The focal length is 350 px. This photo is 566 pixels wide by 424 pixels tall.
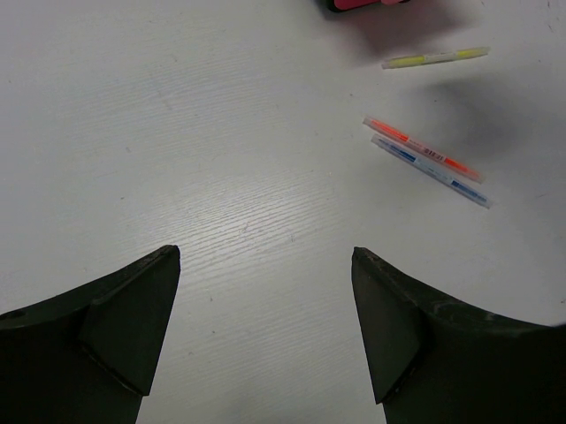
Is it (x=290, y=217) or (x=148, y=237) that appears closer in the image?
(x=148, y=237)

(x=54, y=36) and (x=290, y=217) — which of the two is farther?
(x=54, y=36)

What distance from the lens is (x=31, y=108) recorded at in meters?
0.353

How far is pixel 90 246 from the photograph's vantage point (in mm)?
323

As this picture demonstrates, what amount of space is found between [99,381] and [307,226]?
0.929 ft

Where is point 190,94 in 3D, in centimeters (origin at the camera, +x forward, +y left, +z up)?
(38.0, 9.4, 13.4)

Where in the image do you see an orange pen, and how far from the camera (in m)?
[423,148], 0.396 m

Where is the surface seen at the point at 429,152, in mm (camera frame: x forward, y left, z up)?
(395, -175, 72)

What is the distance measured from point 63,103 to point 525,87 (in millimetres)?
553

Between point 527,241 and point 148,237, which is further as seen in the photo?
point 527,241

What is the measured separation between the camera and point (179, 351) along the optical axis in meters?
0.308

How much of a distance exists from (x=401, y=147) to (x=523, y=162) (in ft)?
0.514

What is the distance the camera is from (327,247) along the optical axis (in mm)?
352

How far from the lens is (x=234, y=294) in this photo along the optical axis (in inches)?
12.91

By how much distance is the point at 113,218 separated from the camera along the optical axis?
1.091ft

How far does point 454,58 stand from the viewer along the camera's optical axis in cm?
43.8

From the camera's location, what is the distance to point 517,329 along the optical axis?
0.061 meters

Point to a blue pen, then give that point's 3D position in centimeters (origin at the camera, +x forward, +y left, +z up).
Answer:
(431, 170), at (39.0, -17.4, 5.0)

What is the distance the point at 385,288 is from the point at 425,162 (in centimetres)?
33.1
